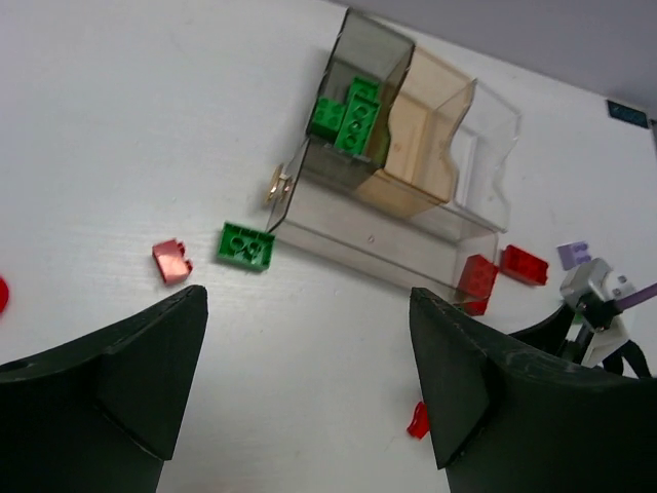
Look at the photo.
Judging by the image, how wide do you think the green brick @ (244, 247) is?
My estimate is 48 mm.
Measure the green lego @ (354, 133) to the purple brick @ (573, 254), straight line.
My estimate is 337 mm.
